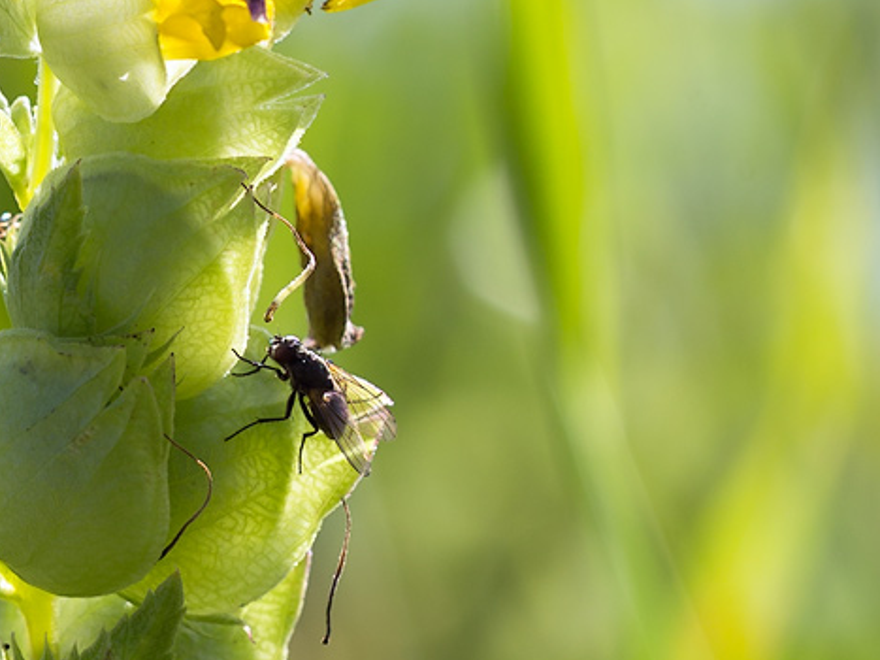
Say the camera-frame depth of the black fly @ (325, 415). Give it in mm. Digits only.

134

